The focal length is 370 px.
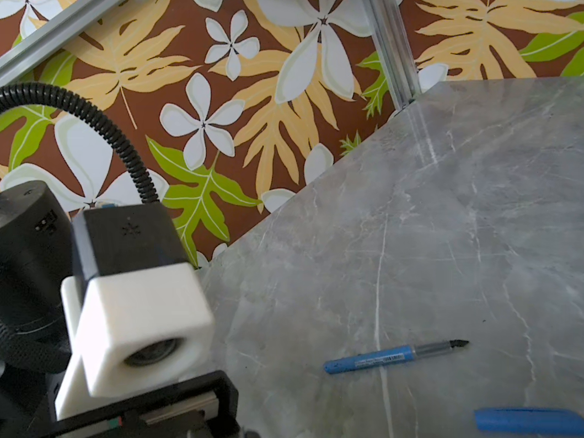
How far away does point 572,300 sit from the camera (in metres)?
0.35

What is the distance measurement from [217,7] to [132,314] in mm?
625

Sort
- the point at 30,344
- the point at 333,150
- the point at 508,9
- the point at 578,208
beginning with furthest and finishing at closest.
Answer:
the point at 333,150, the point at 508,9, the point at 578,208, the point at 30,344

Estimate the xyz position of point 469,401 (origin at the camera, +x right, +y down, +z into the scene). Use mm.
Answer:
(129, 130, 311)

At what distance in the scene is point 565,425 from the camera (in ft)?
0.89

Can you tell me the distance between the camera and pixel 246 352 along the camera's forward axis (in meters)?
0.44

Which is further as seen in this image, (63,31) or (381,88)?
(381,88)

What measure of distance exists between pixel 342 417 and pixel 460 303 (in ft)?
0.48

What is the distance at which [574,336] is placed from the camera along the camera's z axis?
32.3 centimetres

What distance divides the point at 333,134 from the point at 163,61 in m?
0.35

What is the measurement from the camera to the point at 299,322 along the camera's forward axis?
1.446 ft

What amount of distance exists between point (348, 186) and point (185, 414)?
51.4 centimetres

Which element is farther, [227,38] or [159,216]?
[227,38]

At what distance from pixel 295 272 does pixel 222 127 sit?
29.3 cm

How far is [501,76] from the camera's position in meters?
0.67

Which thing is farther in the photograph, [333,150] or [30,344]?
[333,150]

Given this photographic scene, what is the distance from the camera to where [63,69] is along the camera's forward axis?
0.51 m

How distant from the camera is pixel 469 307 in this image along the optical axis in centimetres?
37.6

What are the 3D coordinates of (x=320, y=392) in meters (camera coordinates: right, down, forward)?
(0.024, 0.156, 0.362)

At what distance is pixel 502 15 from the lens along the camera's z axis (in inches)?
24.18

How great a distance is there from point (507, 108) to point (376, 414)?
0.45m

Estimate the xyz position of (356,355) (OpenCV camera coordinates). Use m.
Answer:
(0.057, 0.122, 0.369)

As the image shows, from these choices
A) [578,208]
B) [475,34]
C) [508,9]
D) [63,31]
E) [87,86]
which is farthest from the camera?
[475,34]
